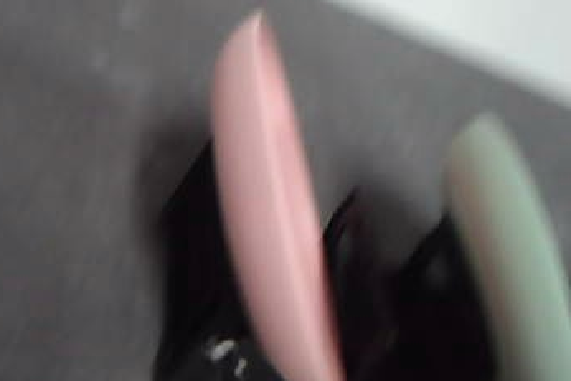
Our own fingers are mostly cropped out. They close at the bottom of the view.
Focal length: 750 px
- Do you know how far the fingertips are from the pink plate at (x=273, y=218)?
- 16.4 centimeters
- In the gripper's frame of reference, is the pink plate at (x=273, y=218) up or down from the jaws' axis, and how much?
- 4.1 centimeters down
